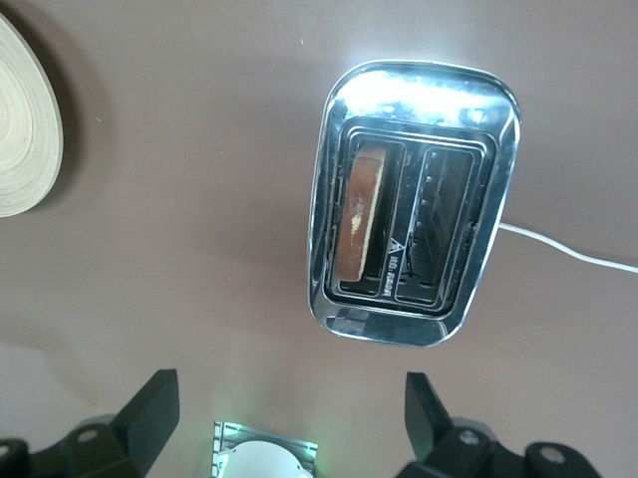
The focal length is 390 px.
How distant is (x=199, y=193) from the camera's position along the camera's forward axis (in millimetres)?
536

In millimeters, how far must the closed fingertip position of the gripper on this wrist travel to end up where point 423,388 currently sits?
57

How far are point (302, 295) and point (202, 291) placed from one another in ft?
0.518

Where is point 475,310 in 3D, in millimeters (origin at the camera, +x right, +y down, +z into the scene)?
(218, 99, 547)

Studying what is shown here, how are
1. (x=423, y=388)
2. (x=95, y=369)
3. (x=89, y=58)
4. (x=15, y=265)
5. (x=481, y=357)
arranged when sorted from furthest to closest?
(x=95, y=369) → (x=15, y=265) → (x=481, y=357) → (x=89, y=58) → (x=423, y=388)

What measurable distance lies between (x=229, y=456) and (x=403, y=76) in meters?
0.714

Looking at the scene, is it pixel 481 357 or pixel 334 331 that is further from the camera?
pixel 481 357

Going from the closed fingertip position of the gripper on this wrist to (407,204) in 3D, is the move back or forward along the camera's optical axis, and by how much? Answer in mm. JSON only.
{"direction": "forward", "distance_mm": 152}

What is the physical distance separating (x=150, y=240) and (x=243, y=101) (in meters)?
0.256

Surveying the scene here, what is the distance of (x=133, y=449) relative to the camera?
0.376 ft

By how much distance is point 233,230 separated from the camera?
55.1 cm

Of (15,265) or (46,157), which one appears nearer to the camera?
(46,157)

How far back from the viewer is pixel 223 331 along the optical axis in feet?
2.054

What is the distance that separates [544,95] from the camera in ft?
1.410

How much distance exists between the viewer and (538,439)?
2.045 ft

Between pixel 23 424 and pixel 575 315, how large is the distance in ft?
3.447

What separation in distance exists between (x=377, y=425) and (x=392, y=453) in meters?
0.072

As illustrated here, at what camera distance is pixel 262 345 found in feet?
2.055

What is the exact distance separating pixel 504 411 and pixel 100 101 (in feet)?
2.462

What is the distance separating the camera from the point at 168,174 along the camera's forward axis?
531 millimetres

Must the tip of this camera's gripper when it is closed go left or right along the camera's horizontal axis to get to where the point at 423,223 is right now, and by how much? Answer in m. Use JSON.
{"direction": "right", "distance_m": 0.097}

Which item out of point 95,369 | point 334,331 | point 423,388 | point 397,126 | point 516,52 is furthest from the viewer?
point 95,369

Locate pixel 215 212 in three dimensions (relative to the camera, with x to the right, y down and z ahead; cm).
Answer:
(-14.9, -3.9, 54.4)

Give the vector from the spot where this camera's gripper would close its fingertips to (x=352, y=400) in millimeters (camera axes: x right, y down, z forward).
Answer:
(63, 211, 484)

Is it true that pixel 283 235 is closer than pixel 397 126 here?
No

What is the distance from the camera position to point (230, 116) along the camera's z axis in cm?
48.8

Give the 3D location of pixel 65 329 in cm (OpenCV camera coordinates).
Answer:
(-45.2, 15.7, 67.4)
